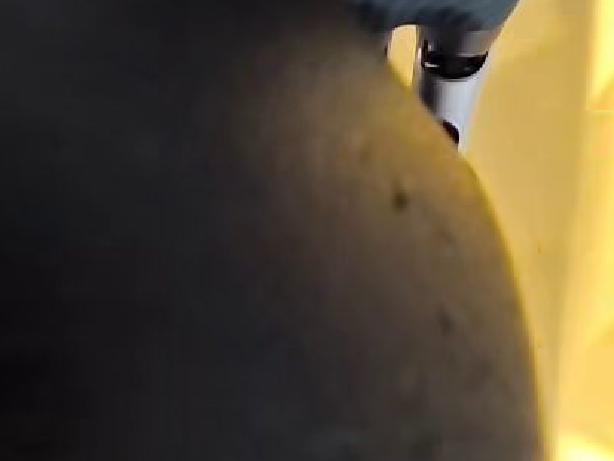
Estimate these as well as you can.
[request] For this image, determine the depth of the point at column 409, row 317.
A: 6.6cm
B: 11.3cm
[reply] A: 6.6cm
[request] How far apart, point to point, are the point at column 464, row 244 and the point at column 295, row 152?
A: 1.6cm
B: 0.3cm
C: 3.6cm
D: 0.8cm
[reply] C: 3.6cm
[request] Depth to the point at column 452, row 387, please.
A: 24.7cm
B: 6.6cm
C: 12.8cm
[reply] B: 6.6cm
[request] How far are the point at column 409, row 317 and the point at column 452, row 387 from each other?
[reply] 1.2cm
